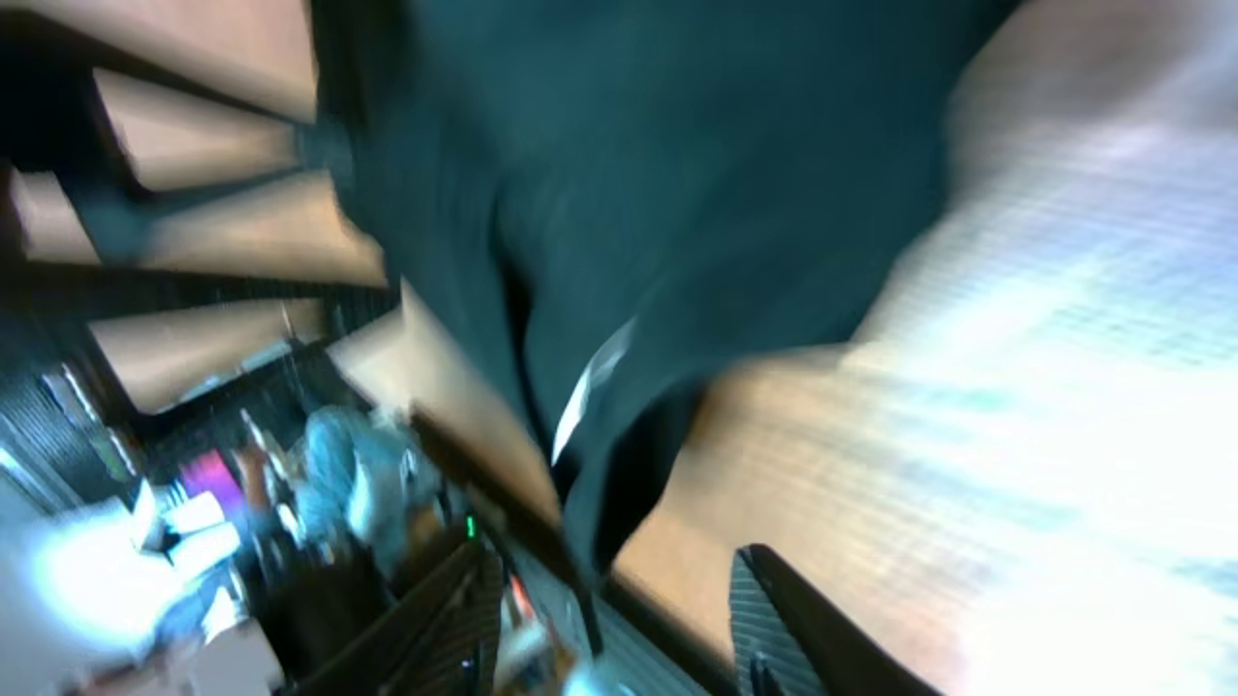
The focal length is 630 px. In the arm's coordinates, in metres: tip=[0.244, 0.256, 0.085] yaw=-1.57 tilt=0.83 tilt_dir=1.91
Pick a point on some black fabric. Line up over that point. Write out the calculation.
Black fabric: at (654, 163)
Going straight down, the gripper lands at: (909, 315)
Error right in the image ~ -0.058 m
Error up in the image ~ 0.027 m
Image right, in the arm's axes = (cos(yaw), sin(yaw)) = (cos(-1.57), sin(-1.57)) = (0.001, -1.000)
Image up, in the arm's axes = (-sin(yaw), cos(yaw)) = (1.000, 0.001)
Move = error right * image right + error up * image up = -0.058 * (0.001, -1.000) + 0.027 * (1.000, 0.001) = (0.027, 0.058) m
New position = tip + move = (0.244, 0.256) + (0.027, 0.058) = (0.271, 0.314) m
Distance to move = sqrt(0.027**2 + 0.058**2) = 0.064 m
Lined up before the move (within 0.02 m)? 0.064 >= 0.02, so no
